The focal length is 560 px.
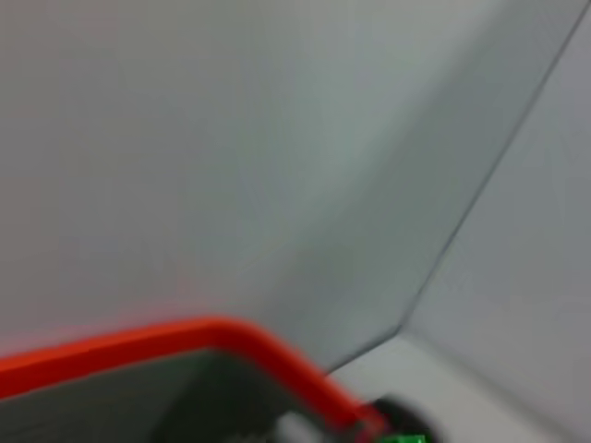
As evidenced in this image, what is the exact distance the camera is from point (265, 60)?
33.1cm

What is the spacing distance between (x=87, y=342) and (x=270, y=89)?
0.618 feet

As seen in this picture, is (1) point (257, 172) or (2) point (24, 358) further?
(1) point (257, 172)

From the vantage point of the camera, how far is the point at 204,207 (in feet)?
1.183

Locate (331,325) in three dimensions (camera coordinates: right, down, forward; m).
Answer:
(0.047, 0.112, 0.626)

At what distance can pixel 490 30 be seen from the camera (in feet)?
1.735

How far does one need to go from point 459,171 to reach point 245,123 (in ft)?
1.310

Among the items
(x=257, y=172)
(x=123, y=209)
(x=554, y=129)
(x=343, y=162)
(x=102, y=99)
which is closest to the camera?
(x=102, y=99)

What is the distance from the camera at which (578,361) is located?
0.777 meters

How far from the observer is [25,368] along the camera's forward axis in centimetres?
30.4

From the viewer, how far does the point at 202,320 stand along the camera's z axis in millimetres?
400

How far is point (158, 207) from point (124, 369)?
0.110 meters

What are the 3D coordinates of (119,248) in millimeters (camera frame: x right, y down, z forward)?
(-98, 14, 326)

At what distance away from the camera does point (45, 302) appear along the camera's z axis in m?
0.307

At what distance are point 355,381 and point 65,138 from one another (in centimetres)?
56.8

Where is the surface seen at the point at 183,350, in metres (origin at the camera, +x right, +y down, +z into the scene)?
(-0.074, 0.087, 0.393)

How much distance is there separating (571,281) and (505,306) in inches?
3.76

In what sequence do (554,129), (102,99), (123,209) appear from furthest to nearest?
(554,129), (123,209), (102,99)

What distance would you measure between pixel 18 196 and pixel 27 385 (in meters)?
0.114

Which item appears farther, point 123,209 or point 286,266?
point 286,266

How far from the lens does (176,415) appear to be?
42.4cm

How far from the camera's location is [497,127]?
2.288ft
